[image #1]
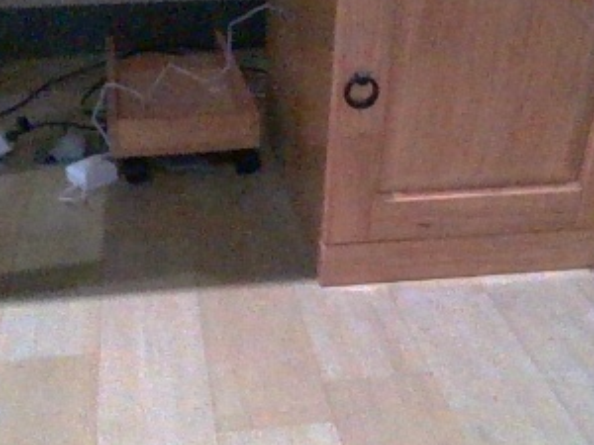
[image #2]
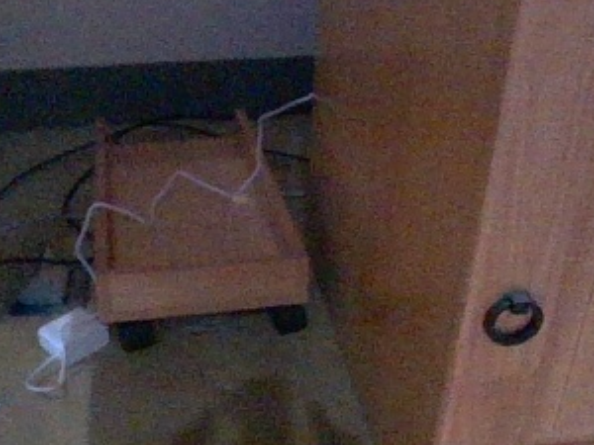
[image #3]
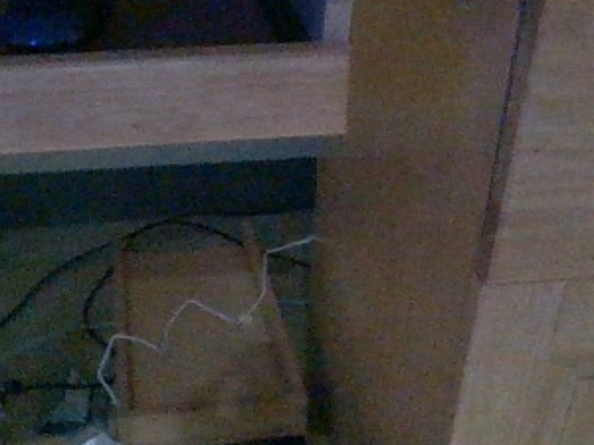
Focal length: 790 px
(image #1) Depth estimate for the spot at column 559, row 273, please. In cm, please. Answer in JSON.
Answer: {"estimate_cm": 108.3}
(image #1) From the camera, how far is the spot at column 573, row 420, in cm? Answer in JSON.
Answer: {"estimate_cm": 87.2}
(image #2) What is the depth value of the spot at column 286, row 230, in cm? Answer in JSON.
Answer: {"estimate_cm": 99.3}
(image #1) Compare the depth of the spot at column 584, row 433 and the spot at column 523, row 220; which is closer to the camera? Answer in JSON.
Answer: {"estimate": "spot at column 584, row 433"}
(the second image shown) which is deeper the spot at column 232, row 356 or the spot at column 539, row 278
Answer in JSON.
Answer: {"estimate": "spot at column 232, row 356"}
